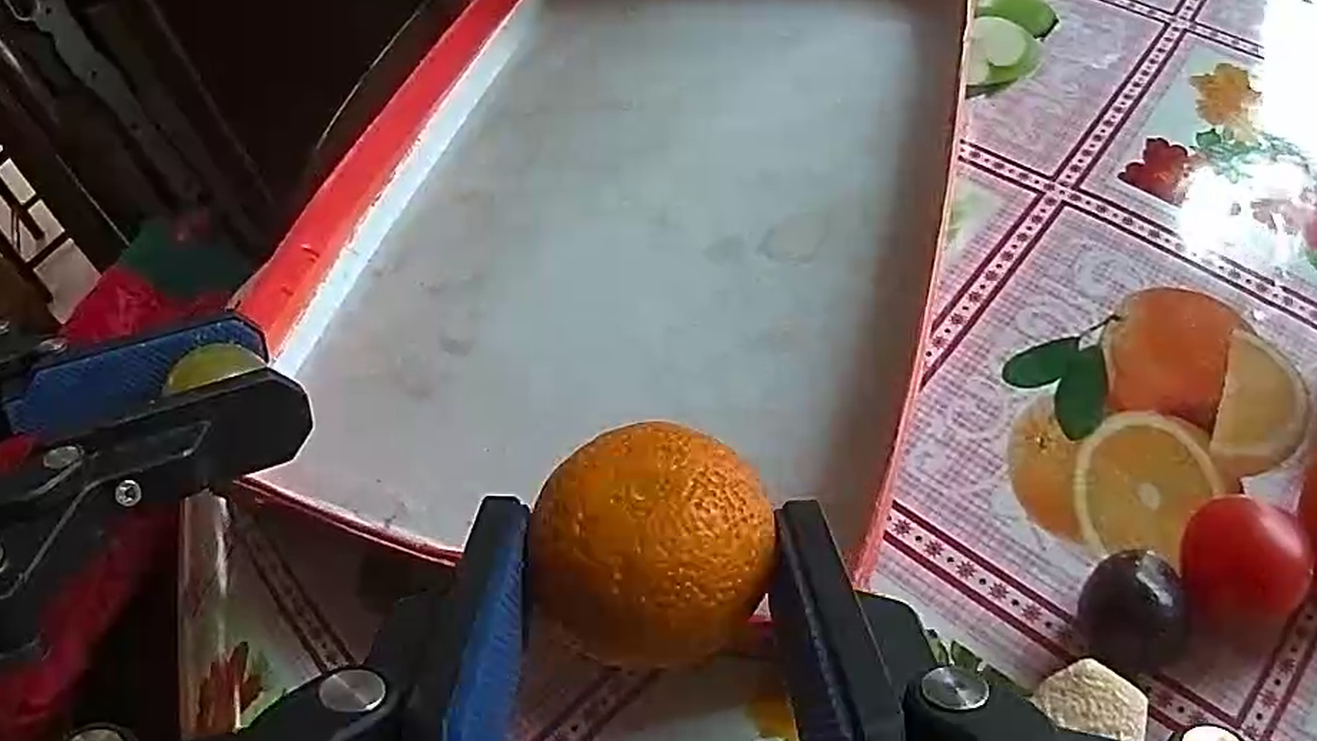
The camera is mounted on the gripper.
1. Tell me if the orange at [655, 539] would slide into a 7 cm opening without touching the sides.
yes
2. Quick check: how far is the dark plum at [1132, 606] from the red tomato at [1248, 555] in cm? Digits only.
2.8
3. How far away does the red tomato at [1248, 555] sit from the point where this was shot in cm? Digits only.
14.4
